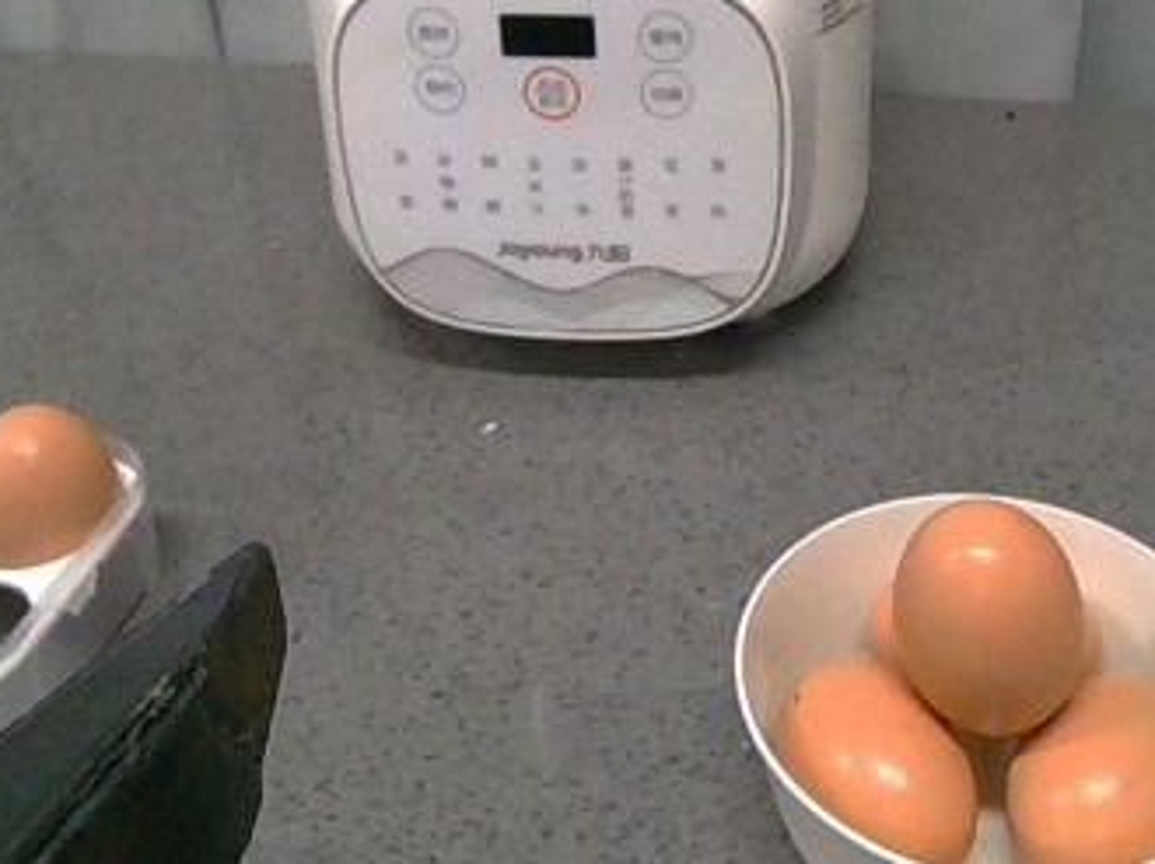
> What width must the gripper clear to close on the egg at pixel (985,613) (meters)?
0.049 m
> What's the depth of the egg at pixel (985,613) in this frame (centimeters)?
30.1 cm
